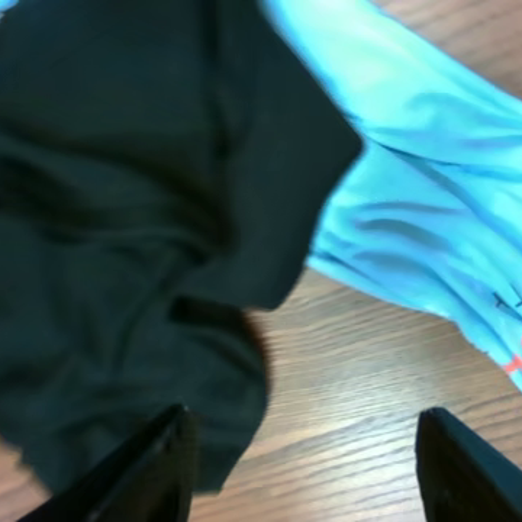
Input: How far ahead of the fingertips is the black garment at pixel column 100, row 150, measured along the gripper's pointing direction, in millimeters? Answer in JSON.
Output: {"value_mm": 202}
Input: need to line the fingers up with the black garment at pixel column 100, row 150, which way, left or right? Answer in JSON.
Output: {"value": "left"}
